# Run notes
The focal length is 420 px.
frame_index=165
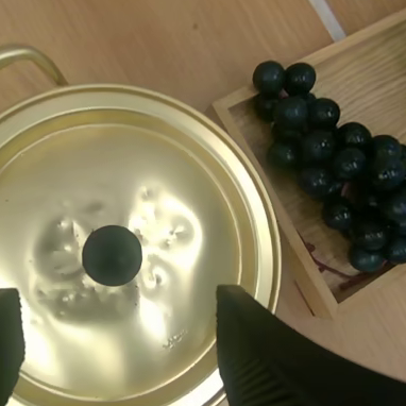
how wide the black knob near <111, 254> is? I'd estimate 25 mm.
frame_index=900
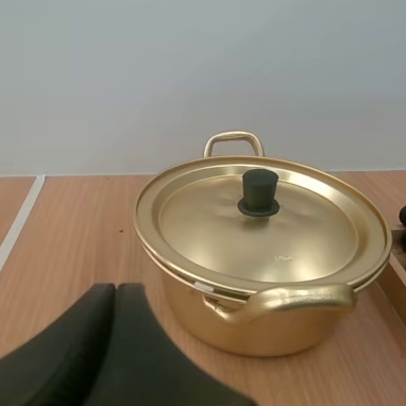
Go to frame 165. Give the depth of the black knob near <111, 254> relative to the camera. It's roughly 170 mm from the lens.
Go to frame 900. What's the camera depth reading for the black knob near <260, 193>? I'd estimate 270 mm.
